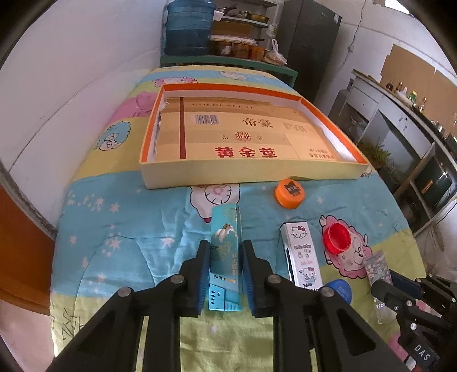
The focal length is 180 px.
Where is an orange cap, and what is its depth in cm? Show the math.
Location: (290, 193)
Edge pixels: (277, 184), (301, 202)
Size in pixels = sqrt((301 - 277)^2 + (202 - 184)^2) = 30 px
Actual size ≈ 2.9 cm
Depth = focal length * actual size / size in pixels = 180 * 2.9 / 30 = 17.4 cm
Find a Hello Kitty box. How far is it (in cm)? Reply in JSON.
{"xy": [303, 255], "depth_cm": 12.7}
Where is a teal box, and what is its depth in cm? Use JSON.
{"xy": [225, 259], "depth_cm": 11.5}
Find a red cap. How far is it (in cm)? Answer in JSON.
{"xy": [337, 237], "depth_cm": 14.6}
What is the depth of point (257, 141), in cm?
22.2
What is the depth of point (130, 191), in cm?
14.9
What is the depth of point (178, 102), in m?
0.267
